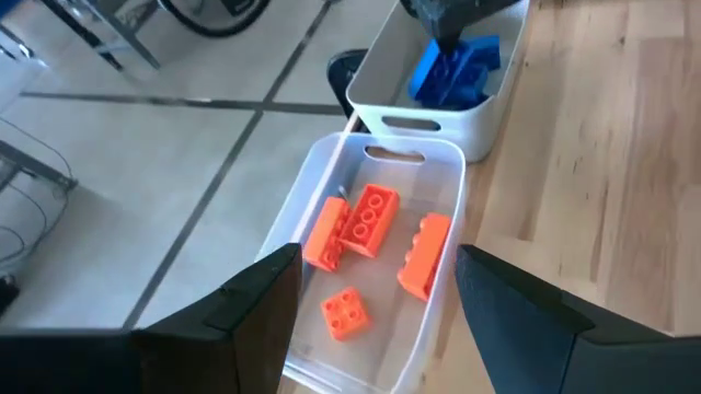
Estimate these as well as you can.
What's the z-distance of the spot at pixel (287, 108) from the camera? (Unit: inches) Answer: 79.4in.
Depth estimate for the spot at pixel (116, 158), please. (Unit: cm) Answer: 242.6cm.
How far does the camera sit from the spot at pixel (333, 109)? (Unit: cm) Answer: 186.4cm.
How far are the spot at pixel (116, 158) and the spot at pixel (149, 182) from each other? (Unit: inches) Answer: 21.2in.
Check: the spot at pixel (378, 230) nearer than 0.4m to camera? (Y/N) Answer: Y.
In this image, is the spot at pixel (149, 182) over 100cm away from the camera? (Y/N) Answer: Y.
